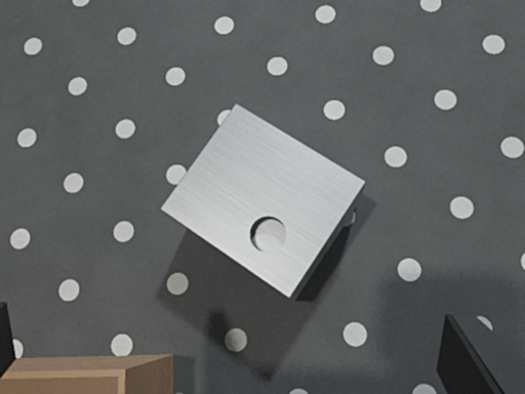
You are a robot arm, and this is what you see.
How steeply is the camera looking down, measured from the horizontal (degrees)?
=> ~75 degrees
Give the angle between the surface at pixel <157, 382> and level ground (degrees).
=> ~90 degrees
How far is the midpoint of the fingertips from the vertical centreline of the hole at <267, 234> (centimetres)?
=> ~4 cm
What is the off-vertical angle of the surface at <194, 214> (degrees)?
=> ~90 degrees
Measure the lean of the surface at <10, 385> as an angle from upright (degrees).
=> ~90 degrees
